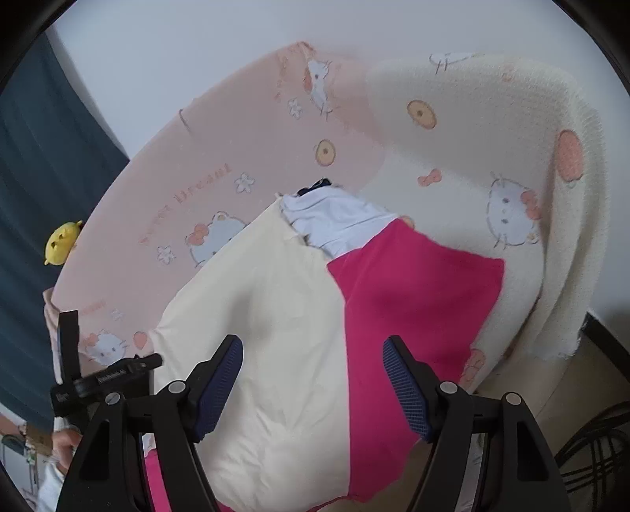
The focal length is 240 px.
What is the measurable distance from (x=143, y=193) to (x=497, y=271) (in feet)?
2.47

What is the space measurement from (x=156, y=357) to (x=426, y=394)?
21.4cm

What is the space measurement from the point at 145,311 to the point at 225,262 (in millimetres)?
361

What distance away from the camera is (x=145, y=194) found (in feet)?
1.62

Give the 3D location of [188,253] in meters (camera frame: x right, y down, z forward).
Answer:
(-0.364, -0.039, 0.641)

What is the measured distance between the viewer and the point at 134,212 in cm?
50.0

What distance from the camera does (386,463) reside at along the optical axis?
0.21 meters

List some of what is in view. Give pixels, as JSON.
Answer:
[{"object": "plain white wall", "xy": [196, 47]}, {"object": "cream garment", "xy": [267, 315]}, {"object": "small yellow plush toy", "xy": [61, 241]}, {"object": "white garment", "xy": [335, 220]}, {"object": "dark teal curtain", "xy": [43, 157]}, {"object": "magenta garment", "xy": [414, 291]}]

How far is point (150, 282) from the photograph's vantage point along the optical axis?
2.010ft

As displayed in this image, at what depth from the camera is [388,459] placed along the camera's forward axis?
21.0 centimetres

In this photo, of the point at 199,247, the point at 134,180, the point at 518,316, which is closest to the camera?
the point at 518,316

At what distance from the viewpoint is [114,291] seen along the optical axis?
548 mm

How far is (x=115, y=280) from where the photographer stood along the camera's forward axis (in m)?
0.54

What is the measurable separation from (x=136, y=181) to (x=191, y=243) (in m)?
0.24

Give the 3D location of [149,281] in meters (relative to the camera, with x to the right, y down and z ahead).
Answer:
(-0.495, 0.044, 0.609)

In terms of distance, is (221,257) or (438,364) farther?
(221,257)

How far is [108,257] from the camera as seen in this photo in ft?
1.64

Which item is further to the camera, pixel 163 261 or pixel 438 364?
pixel 163 261
